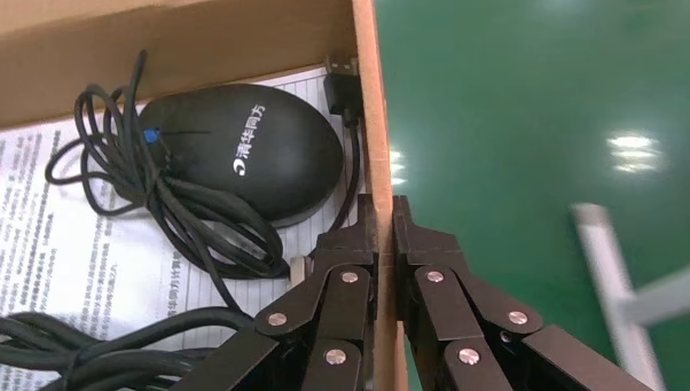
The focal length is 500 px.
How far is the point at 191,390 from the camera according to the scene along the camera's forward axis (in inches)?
3.21

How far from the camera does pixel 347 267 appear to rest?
0.391ft

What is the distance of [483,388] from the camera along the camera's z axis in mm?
79

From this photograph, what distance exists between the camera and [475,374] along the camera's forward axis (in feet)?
0.270
